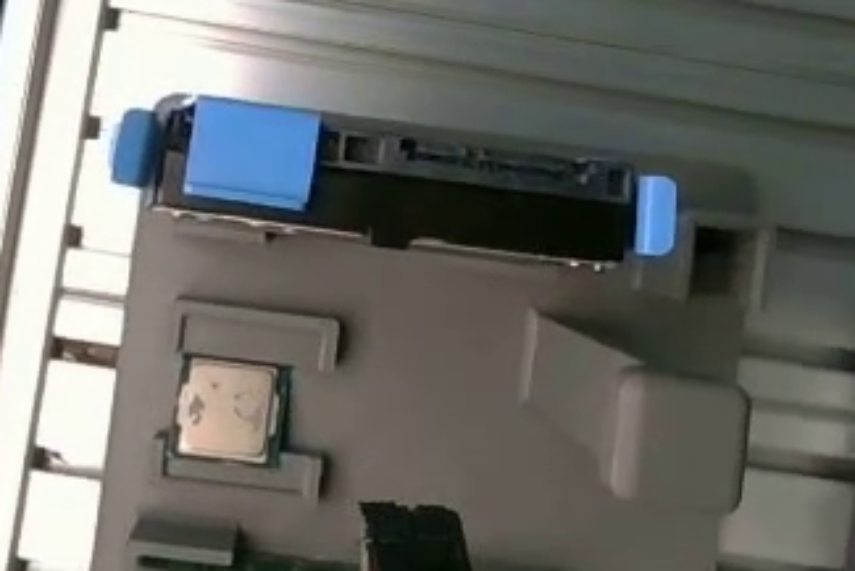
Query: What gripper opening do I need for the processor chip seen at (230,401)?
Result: roughly 3.5 cm
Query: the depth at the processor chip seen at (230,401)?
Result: roughly 35.5 cm
